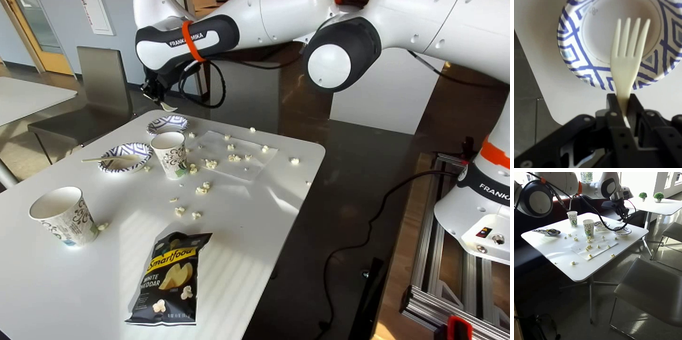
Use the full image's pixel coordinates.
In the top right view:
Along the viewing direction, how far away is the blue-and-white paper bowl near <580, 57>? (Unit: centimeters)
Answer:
24.8 centimetres
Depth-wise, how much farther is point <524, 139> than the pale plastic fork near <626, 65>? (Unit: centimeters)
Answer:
161.5 centimetres
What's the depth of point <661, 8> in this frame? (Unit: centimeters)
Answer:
21.5 centimetres
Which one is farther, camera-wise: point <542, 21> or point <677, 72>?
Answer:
point <677, 72>
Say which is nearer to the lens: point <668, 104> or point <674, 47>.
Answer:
point <674, 47>
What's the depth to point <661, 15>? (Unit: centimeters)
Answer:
22.4 centimetres
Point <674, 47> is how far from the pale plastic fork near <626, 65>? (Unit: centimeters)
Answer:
9.5 centimetres
